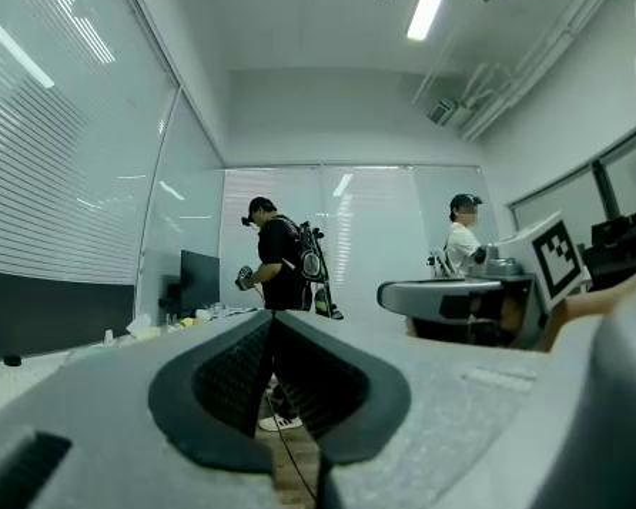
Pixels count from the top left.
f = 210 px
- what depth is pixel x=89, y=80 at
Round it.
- 36 centimetres
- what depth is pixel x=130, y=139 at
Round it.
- 70 centimetres
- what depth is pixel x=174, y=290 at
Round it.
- 131 centimetres
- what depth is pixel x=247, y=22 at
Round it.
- 147 centimetres
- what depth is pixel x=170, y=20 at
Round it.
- 69 centimetres
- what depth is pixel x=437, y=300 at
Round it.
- 16 centimetres
